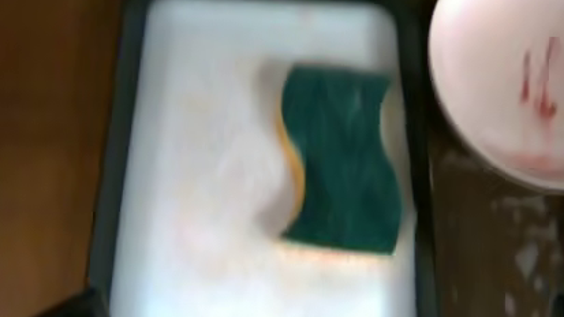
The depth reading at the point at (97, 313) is 3.8 inches.
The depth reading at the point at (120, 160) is 11.0 inches.
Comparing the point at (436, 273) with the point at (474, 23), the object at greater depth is the point at (474, 23).
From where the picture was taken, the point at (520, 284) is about 11.0 inches away.
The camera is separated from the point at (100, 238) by 10.4 inches.
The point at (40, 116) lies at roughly 12.2 inches from the camera.
